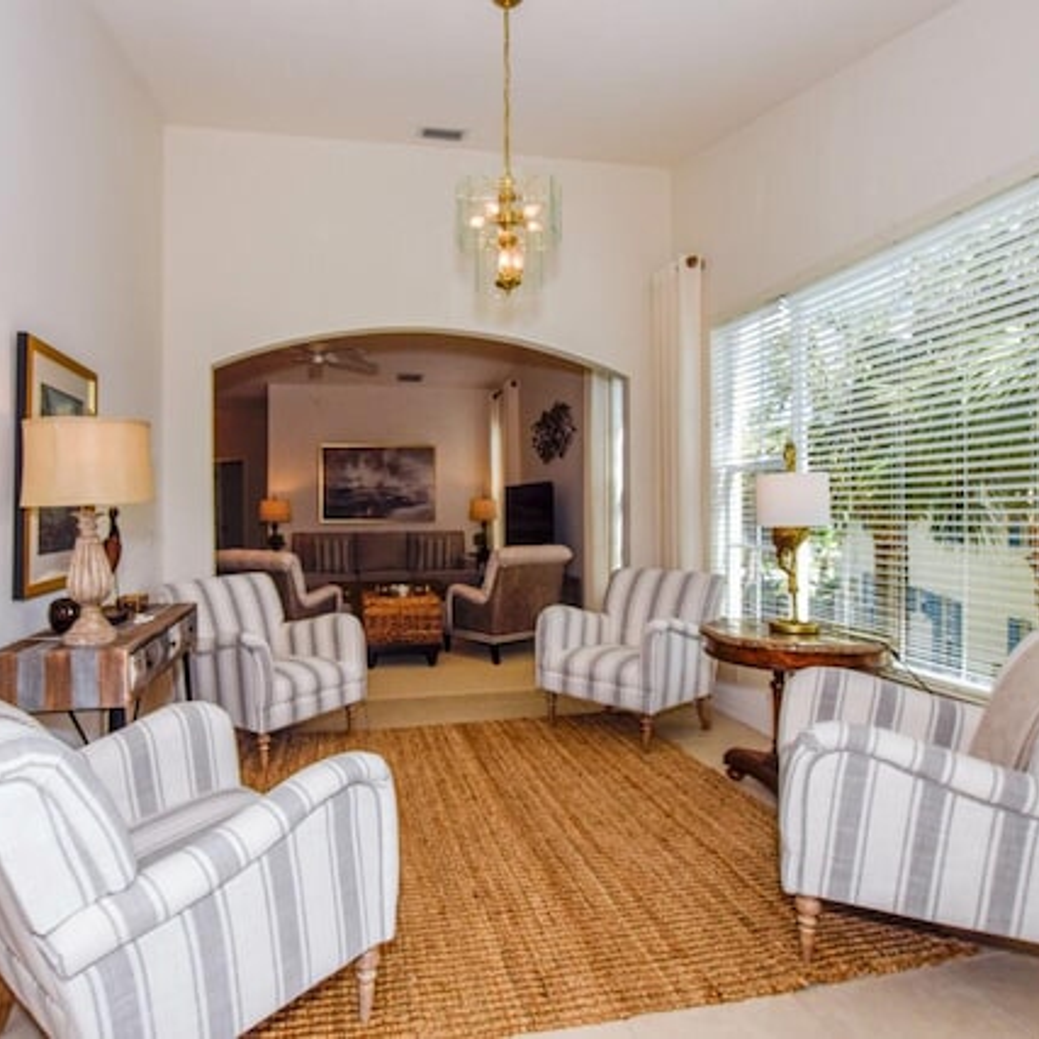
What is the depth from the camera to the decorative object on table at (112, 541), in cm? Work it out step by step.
Opposite edges: (110, 508), (115, 573)
Physical span parallel to the image plane ≈ 26.4 cm
Span in pixels = sqrt((115 - 110)^2 + (573 - 508)^2) = 65 px
Focal length ≈ 760 px
Depth = focal length * physical span / span in pixels = 760 * 26.4 / 65 = 308.7 cm
